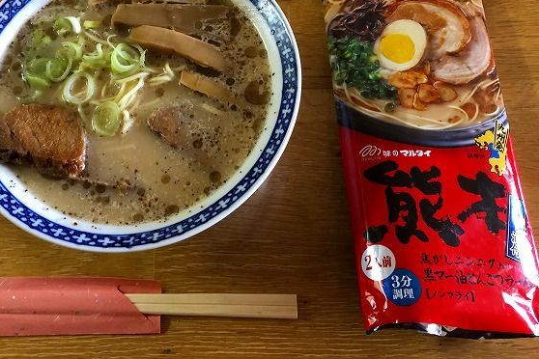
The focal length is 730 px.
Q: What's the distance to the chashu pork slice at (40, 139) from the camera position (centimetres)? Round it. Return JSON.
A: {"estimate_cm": 44}
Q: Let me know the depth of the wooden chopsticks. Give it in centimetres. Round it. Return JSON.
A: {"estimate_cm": 42}
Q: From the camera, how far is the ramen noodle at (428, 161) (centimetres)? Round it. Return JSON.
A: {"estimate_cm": 44}
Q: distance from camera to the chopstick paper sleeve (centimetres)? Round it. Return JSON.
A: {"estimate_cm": 42}
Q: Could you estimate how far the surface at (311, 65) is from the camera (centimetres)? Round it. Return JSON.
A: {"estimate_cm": 48}
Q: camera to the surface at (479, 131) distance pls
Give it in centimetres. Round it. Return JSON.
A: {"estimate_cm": 45}
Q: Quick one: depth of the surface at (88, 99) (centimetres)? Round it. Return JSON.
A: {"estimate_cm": 47}
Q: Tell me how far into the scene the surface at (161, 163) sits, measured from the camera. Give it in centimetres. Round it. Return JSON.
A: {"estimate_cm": 44}
